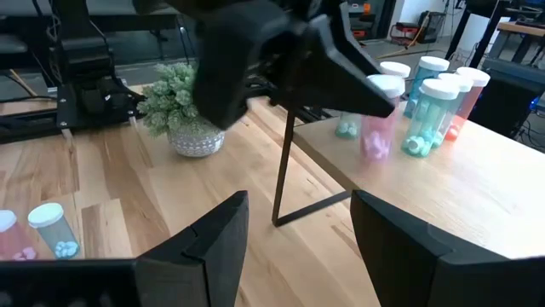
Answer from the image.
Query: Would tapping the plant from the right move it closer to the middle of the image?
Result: no
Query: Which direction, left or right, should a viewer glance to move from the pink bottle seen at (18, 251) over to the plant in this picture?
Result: right
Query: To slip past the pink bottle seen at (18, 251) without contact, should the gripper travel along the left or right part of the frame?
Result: right
